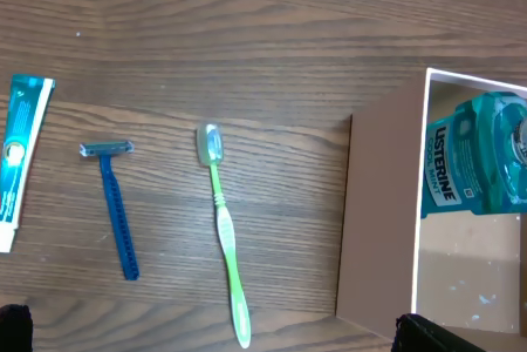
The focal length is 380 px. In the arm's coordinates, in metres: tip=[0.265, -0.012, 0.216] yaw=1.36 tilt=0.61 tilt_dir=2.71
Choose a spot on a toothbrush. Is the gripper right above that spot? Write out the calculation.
Toothbrush: at (227, 238)
Spot straight below the gripper: (169, 269)
Offset right in the picture ≈ 0.048 m
Offset up in the picture ≈ 0.026 m
Picture right, in the arm's axes = (cos(yaw), sin(yaw)) = (cos(1.36), sin(1.36)) = (0.209, 0.978)
Picture up, in the arm's axes = (-sin(yaw), cos(yaw)) = (-0.978, 0.209)
Move = offset right * picture right + offset up * picture up = 0.048 * (0.209, 0.978) + 0.026 * (-0.978, 0.209) = (-0.015, 0.052) m
Goal = tip + move = (0.265, -0.012) + (-0.015, 0.052) = (0.250, 0.040) m
Distance to move = sqrt((-0.015)^2 + 0.052^2) = 0.054 m
Lined up (within 0.02 m)? 0.054 >= 0.02, so no
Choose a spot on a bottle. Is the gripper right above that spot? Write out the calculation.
Bottle: at (479, 156)
Spot straight below the gripper: (169, 269)
Offset right in the picture ≈ 0.187 m
Offset up in the picture ≈ 0.076 m
Picture right, in the arm's axes = (cos(yaw), sin(yaw)) = (cos(1.36), sin(1.36)) = (0.209, 0.978)
Picture up, in the arm's axes = (-sin(yaw), cos(yaw)) = (-0.978, 0.209)
Move = offset right * picture right + offset up * picture up = 0.187 * (0.209, 0.978) + 0.076 * (-0.978, 0.209) = (-0.035, 0.199) m
Goal = tip + move = (0.265, -0.012) + (-0.035, 0.199) = (0.230, 0.187) m
Distance to move = sqrt((-0.035)^2 + 0.199^2) = 0.202 m
Lined up (within 0.02 m)? 0.202 >= 0.02, so no
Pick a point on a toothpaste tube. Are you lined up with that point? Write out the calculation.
Toothpaste tube: at (18, 162)
Spot straight below the gripper: (169, 269)
Offset right in the picture ≈ -0.119 m
Offset up in the picture ≈ 0.082 m
Picture right, in the arm's axes = (cos(yaw), sin(yaw)) = (cos(1.36), sin(1.36)) = (0.209, 0.978)
Picture up, in the arm's axes = (-sin(yaw), cos(yaw)) = (-0.978, 0.209)
Move = offset right * picture right + offset up * picture up = -0.119 * (0.209, 0.978) + 0.082 * (-0.978, 0.209) = (-0.105, -0.099) m
Goal = tip + move = (0.265, -0.012) + (-0.105, -0.099) = (0.160, -0.111) m
Distance to move = sqrt((-0.105)^2 + (-0.099)^2) = 0.144 m
Lined up (within 0.02 m)? 0.144 >= 0.02, so no
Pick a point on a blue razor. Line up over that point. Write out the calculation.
Blue razor: at (116, 209)
Spot straight below the gripper: (169, 269)
Offset right in the picture ≈ -0.044 m
Offset up in the picture ≈ 0.048 m
Picture right, in the arm's axes = (cos(yaw), sin(yaw)) = (cos(1.36), sin(1.36)) = (0.209, 0.978)
Picture up, in the arm's axes = (-sin(yaw), cos(yaw)) = (-0.978, 0.209)
Move = offset right * picture right + offset up * picture up = -0.044 * (0.209, 0.978) + 0.048 * (-0.978, 0.209) = (-0.056, -0.033) m
Goal = tip + move = (0.265, -0.012) + (-0.056, -0.033) = (0.209, -0.045) m
Distance to move = sqrt((-0.056)^2 + (-0.033)^2) = 0.065 m
Already lined up (within 0.02 m)? 0.065 >= 0.02, so no
